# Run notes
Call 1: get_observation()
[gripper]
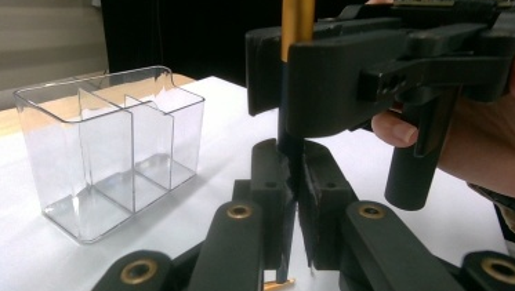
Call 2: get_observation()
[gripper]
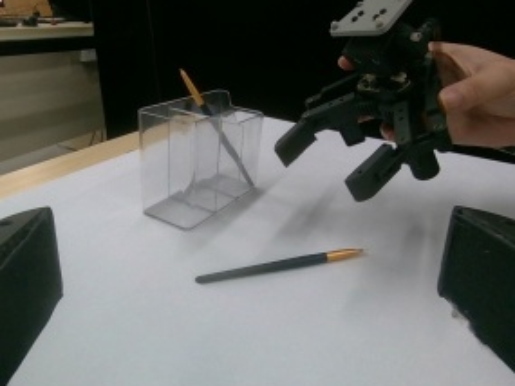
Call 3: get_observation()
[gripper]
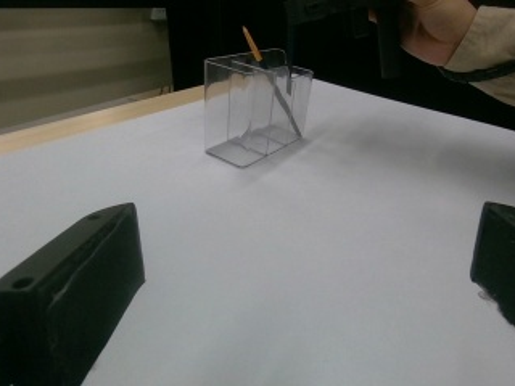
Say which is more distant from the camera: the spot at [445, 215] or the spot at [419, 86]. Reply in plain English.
The spot at [419, 86] is farther.

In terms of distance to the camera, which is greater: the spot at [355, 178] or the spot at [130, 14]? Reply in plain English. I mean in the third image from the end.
Looks like the spot at [130, 14].

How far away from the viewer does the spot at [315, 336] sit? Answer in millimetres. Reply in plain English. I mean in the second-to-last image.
252 millimetres or so.

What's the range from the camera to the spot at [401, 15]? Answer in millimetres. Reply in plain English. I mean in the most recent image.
376 millimetres or so.

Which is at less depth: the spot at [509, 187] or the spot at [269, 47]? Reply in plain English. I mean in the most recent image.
The spot at [509, 187], it seems.

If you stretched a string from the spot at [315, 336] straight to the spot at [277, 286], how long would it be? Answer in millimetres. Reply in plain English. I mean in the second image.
It's about 51 millimetres.

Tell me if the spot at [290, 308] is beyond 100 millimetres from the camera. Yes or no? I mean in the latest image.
Yes

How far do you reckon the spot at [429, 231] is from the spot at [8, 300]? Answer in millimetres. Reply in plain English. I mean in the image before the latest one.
My estimate is 387 millimetres.

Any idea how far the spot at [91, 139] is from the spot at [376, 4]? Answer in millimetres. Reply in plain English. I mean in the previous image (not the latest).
My estimate is 1731 millimetres.

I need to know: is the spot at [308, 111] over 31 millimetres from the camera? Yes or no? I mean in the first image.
Yes

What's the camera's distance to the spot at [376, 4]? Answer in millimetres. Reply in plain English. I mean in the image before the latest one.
294 millimetres or so.

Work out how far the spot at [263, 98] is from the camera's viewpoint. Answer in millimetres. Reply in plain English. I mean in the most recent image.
Roughly 351 millimetres.

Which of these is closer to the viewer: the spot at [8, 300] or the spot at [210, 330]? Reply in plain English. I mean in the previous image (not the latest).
Looks like the spot at [8, 300].

